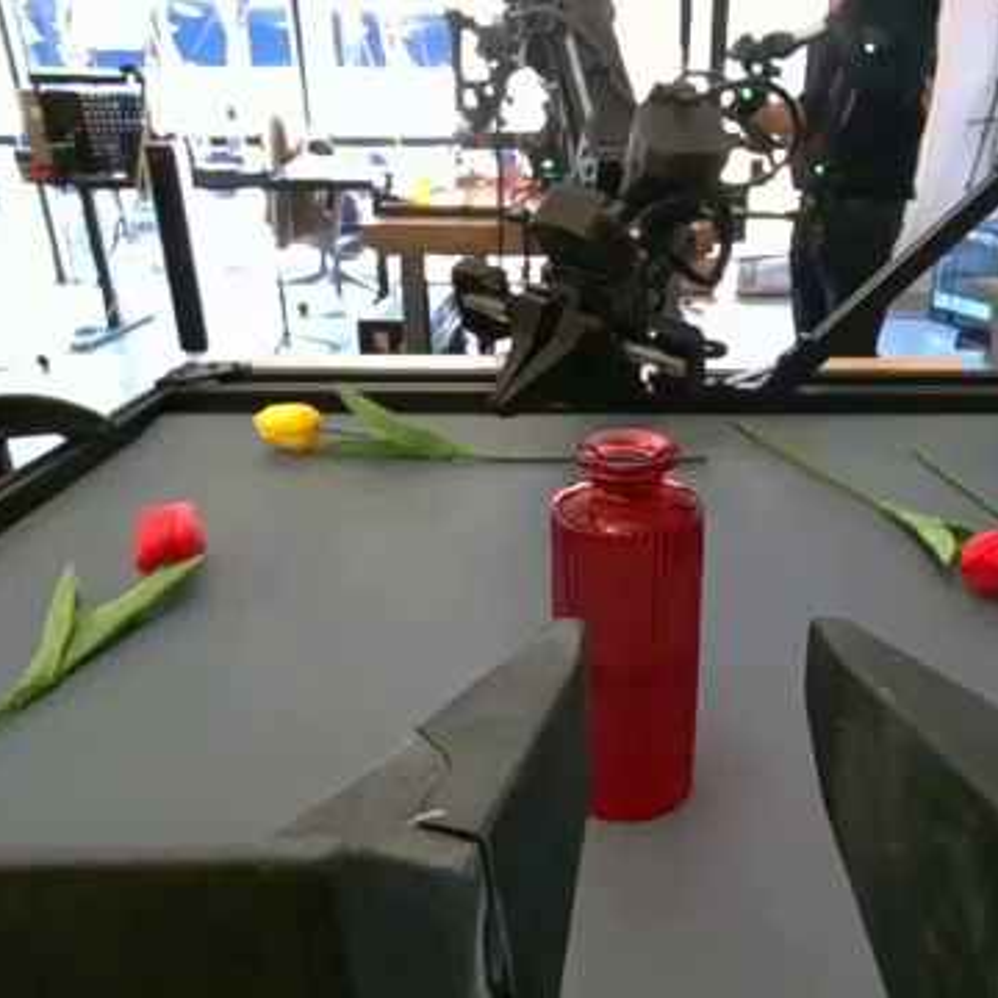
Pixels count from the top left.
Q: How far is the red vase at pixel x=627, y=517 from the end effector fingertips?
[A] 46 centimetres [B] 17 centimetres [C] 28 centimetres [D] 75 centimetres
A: [B] 17 centimetres
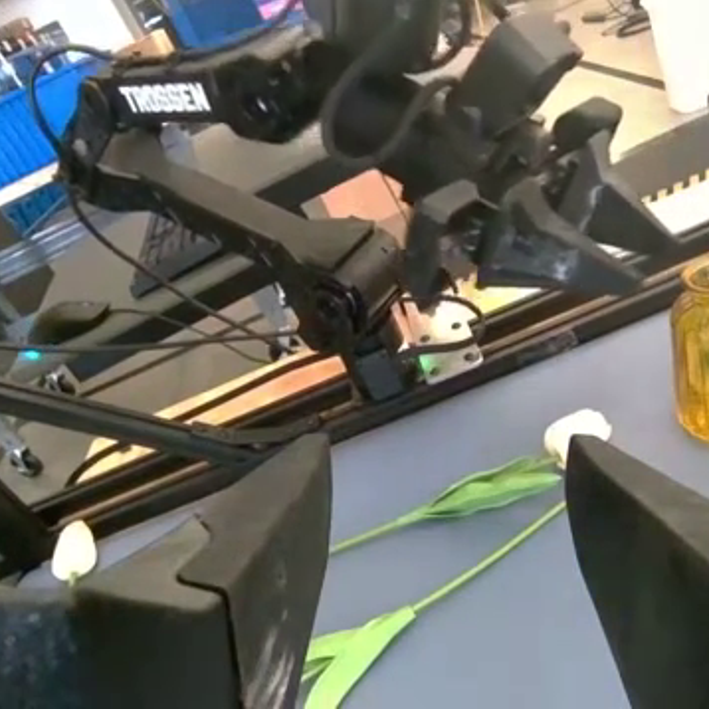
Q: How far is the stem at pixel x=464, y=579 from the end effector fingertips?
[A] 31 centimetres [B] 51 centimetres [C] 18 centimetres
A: [A] 31 centimetres
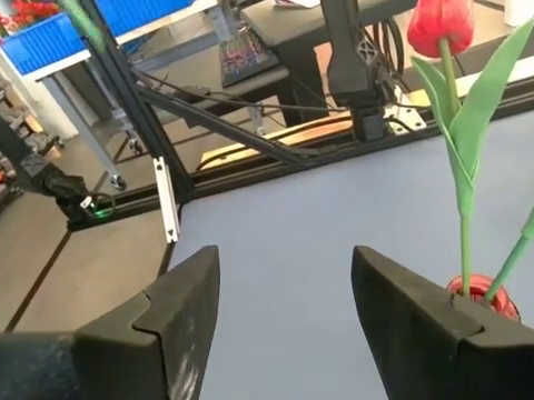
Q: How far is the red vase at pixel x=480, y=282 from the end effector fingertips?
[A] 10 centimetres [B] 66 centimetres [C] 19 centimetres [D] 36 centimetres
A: [C] 19 centimetres
